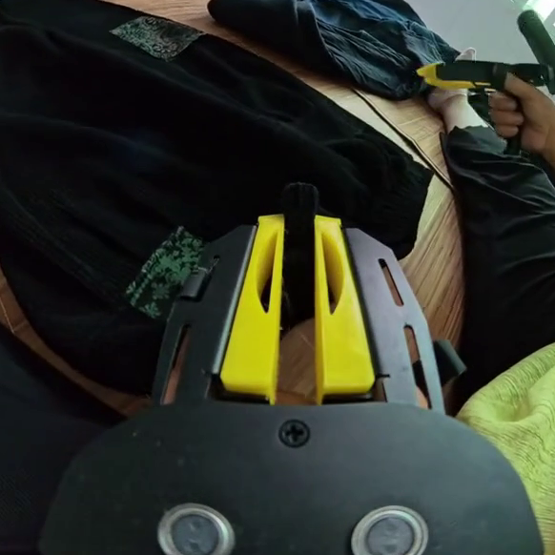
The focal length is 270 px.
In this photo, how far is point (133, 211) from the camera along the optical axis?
0.365 m

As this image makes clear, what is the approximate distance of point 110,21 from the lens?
466 millimetres

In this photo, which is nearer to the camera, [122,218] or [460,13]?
[122,218]

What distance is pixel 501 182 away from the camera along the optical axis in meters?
0.569

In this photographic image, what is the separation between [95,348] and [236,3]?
0.962 meters

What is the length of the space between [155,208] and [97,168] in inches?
5.24

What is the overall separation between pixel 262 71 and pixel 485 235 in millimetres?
729

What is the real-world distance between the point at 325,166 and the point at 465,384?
51.7 cm

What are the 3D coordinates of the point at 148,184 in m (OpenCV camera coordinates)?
(-0.213, -0.142, 0.391)

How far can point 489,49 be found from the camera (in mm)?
1434

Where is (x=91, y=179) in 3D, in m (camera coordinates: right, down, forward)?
(-0.306, -0.142, 0.358)

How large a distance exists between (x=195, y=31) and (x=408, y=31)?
3.807ft

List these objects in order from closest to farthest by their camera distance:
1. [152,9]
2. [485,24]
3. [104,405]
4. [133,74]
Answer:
1. [104,405]
2. [133,74]
3. [152,9]
4. [485,24]

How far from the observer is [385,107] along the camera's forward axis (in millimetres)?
762

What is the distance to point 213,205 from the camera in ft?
1.371

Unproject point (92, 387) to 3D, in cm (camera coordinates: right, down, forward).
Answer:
(-23.1, 14.8, 28.5)

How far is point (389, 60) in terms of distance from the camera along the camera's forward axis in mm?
832

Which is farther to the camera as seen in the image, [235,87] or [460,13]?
[460,13]

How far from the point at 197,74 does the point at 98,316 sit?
57.4 centimetres

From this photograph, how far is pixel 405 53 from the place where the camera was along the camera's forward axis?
85.3 cm

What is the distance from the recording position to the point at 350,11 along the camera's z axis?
3.110 feet

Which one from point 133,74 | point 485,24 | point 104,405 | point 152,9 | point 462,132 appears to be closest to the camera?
point 104,405

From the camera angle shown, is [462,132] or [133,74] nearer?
[133,74]
